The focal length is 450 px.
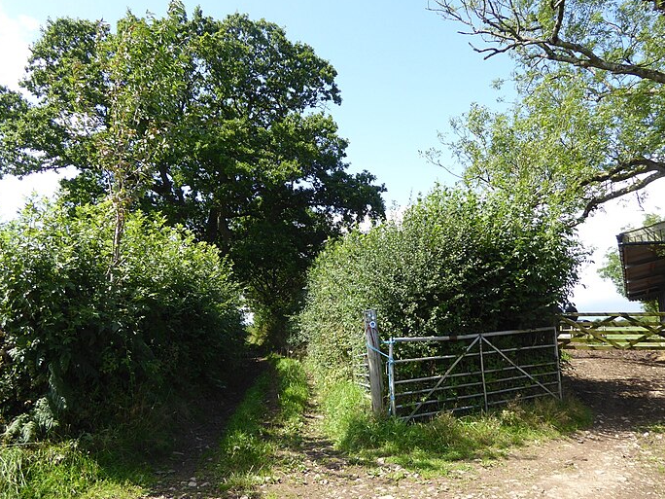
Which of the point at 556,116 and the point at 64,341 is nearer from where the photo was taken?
the point at 64,341

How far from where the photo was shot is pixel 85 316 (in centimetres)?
585

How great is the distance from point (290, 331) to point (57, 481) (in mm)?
11991

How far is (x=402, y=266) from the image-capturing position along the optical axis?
26.9ft

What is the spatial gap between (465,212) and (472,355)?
107 inches

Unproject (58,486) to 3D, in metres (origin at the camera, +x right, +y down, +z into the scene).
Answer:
(-3.10, 2.68, 5.07)

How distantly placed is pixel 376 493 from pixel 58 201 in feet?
20.3

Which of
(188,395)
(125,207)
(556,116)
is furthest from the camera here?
(556,116)

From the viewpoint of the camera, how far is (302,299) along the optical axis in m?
16.3

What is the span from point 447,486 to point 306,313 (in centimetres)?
880

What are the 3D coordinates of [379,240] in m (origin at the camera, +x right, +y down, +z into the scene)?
(0.93, -0.17, 8.94)

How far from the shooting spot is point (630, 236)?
17.2 meters

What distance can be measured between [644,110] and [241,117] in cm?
1563

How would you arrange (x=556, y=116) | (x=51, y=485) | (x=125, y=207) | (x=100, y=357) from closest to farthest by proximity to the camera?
(x=51, y=485), (x=100, y=357), (x=125, y=207), (x=556, y=116)

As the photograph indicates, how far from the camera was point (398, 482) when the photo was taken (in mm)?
5548

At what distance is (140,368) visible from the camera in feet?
22.7

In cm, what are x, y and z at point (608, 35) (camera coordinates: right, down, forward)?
(863, -670, 1413)

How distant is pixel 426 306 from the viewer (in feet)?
26.3

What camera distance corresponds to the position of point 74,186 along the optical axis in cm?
1861

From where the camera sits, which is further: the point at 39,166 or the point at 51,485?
the point at 39,166

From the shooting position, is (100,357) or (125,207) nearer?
(100,357)

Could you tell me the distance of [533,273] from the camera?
27.7 feet

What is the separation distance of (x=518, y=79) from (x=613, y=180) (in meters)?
4.98
